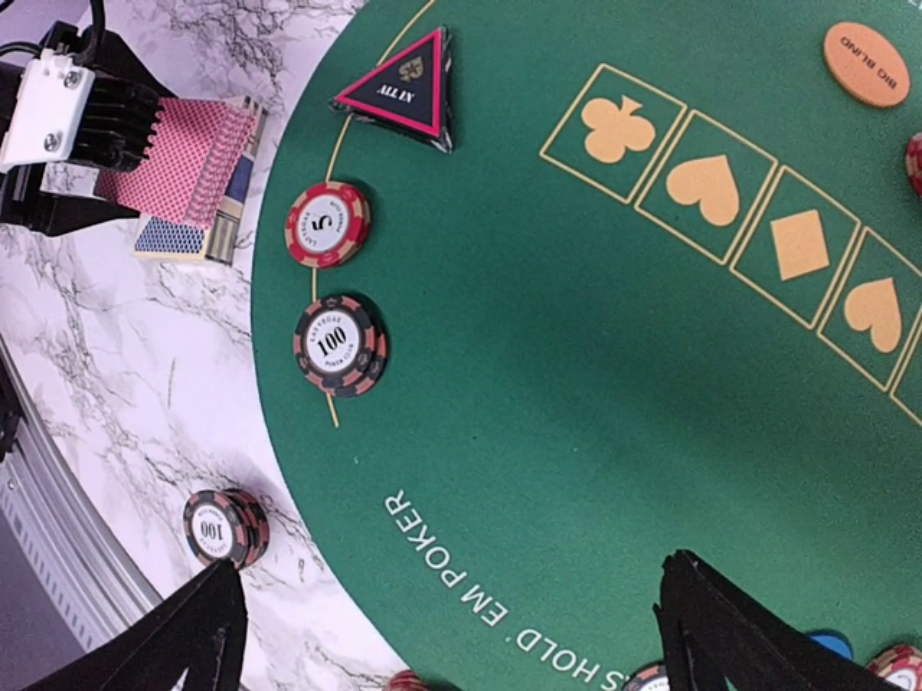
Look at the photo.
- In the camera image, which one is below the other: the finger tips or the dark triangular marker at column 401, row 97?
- The finger tips appear below the dark triangular marker at column 401, row 97 in the camera image.
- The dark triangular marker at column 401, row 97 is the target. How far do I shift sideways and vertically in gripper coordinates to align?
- Move the gripper 0.022 m to the left and 0.097 m up.
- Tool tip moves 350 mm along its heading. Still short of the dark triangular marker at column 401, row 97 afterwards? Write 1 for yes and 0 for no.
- 0
